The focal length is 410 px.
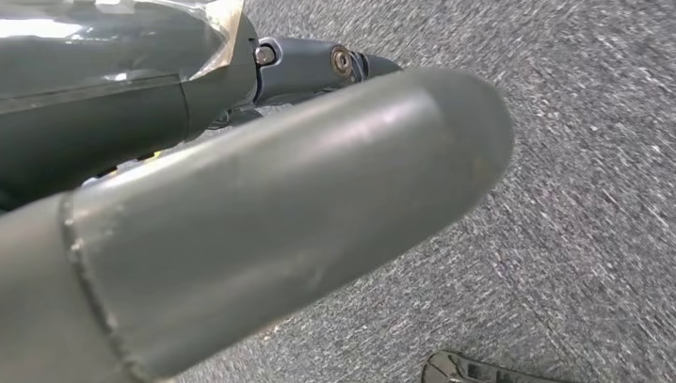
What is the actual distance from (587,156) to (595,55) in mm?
97

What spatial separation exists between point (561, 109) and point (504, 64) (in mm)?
77

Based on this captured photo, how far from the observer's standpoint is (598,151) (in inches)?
15.64

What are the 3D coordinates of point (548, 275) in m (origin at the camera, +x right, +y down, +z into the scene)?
(0.214, 0.085, 0.418)

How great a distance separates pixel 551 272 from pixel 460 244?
0.10 m

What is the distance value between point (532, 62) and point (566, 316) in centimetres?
26.0

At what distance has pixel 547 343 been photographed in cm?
41.7

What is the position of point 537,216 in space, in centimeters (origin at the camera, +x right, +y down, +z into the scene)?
(20.4, 2.6, 42.6)

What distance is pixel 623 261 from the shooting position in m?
0.38

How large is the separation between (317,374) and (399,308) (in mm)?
174

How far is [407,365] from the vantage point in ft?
1.65

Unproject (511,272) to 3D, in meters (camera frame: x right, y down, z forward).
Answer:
(0.185, 0.087, 0.438)

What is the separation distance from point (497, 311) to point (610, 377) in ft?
0.37

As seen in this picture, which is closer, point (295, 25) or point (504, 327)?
point (504, 327)

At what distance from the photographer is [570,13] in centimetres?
41.3

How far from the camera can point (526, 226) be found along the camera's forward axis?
1.412ft

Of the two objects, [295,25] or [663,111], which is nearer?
[663,111]

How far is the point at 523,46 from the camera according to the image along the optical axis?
43.6 cm

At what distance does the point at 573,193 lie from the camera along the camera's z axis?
40.8 centimetres

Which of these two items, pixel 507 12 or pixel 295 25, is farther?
pixel 295 25

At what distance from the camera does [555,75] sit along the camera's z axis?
0.42m
